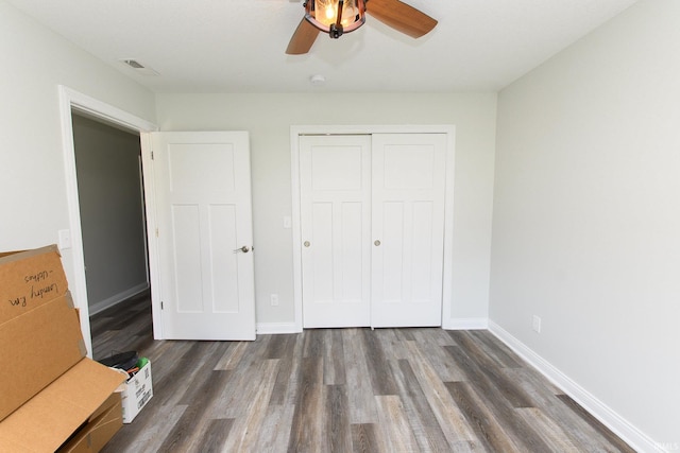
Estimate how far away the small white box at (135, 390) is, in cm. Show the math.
Edge pixels: (145, 357), (124, 423)
Physical size ≈ 43.1 cm
Size in the image = sqrt((145 - 124)^2 + (423 - 357)^2) = 69 px
Focal length ≈ 270 px
Distance = focal length * physical size / size in the image = 270 * 43.1 / 69 = 168.7 cm
